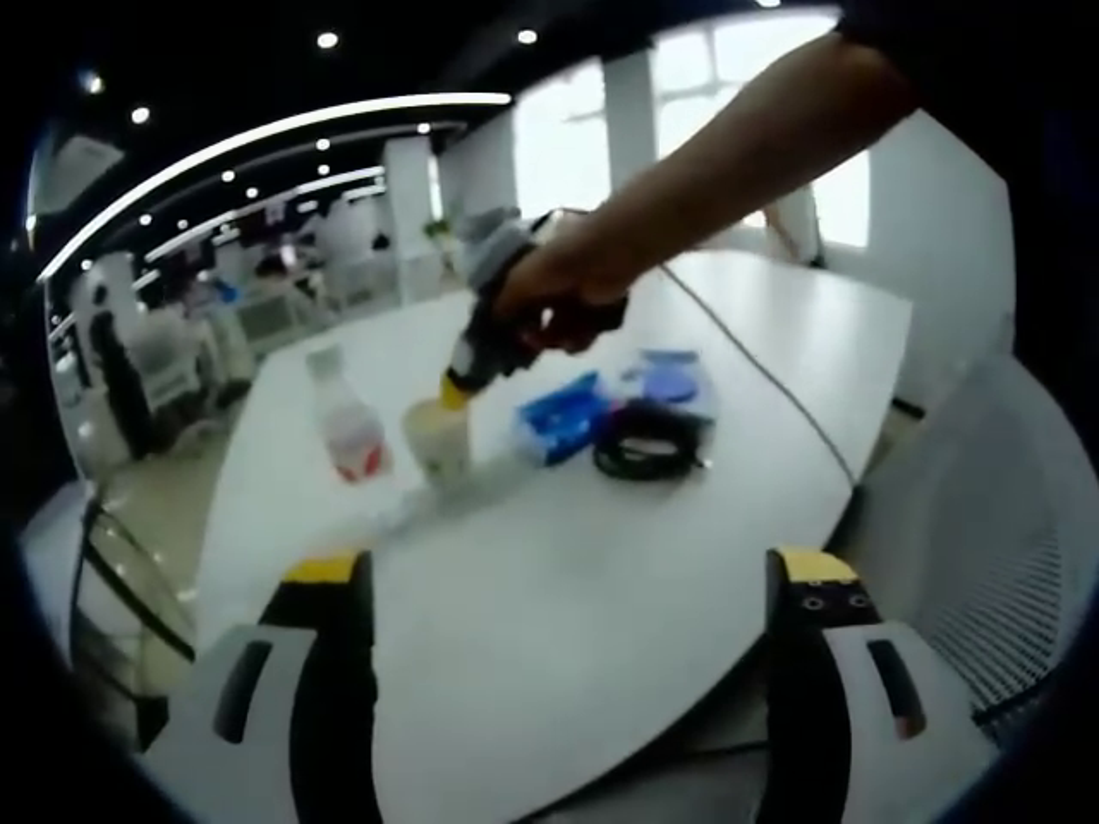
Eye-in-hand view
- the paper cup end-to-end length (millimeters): 89
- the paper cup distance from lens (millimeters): 314
